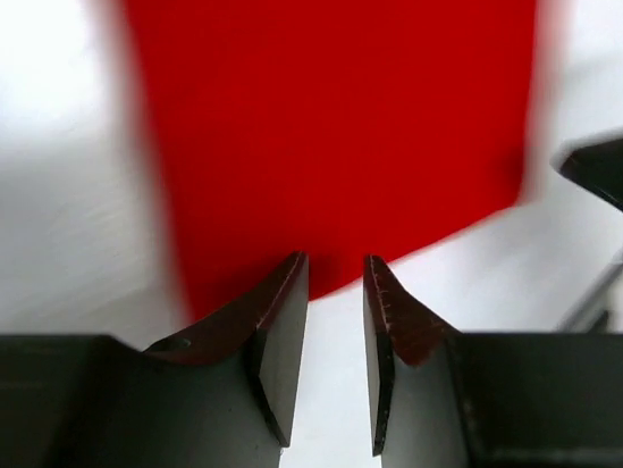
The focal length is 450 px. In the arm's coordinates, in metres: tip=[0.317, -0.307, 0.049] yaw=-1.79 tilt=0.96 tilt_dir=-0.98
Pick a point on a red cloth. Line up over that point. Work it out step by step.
Red cloth: at (337, 82)
Going straight down, the gripper lands at: (287, 246)
Error right in the image ~ 0.023 m
Error up in the image ~ 0.059 m
Image right, in the arm's axes = (cos(yaw), sin(yaw)) = (cos(-1.79), sin(-1.79)) = (-0.217, -0.976)
Image up, in the arm's axes = (-sin(yaw), cos(yaw)) = (0.976, -0.217)
Move = error right * image right + error up * image up = 0.023 * (-0.217, -0.976) + 0.059 * (0.976, -0.217) = (0.053, -0.035) m
New position = tip + move = (0.317, -0.307) + (0.053, -0.035) = (0.370, -0.342) m
Distance to move = sqrt(0.053**2 + (-0.035)**2) = 0.064 m
Lined up already (within 0.02 m)? 0.064 >= 0.02, so no
